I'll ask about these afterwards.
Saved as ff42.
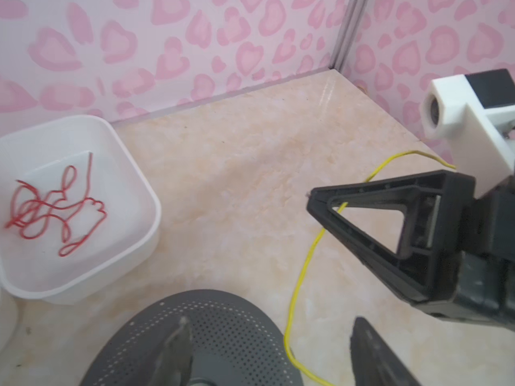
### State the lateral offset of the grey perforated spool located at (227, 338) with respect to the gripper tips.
Left: 1.5 inches

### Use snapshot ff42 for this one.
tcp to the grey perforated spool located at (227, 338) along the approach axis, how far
4.4 inches

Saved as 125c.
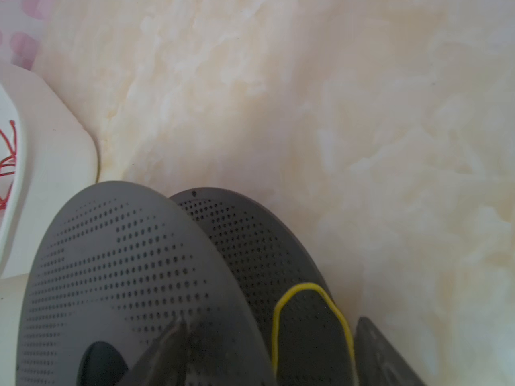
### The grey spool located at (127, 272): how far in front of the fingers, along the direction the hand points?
1.1 inches

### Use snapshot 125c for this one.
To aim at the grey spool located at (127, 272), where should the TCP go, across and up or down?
Left: 2.4 inches and up: 0.0 inches

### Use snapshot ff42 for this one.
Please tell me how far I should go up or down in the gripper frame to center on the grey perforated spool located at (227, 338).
Down: 6.4 inches

